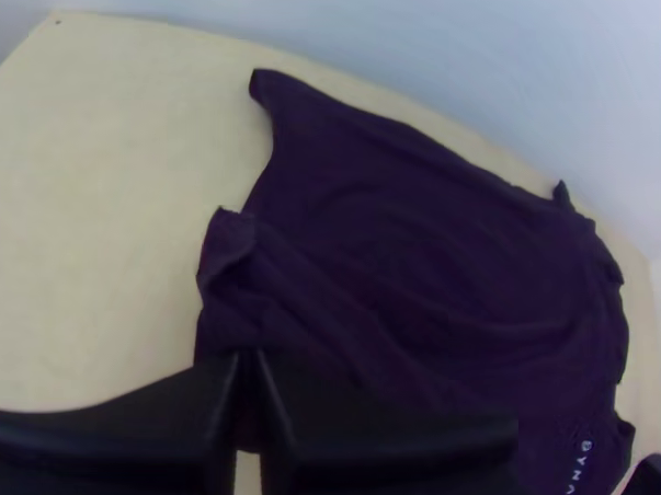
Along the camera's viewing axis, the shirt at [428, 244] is 32.4 centimeters out.
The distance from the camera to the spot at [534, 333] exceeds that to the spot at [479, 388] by 4.3 centimeters.
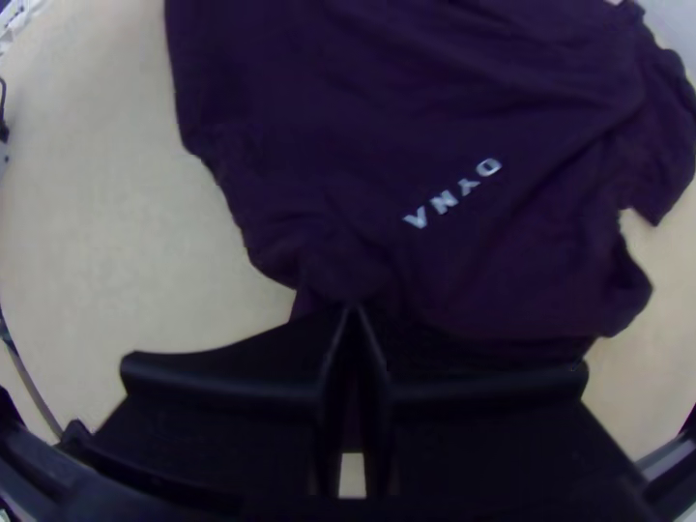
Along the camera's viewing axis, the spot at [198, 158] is 19.0 centimeters out.
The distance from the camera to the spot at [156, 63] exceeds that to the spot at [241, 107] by 2.8 centimeters.
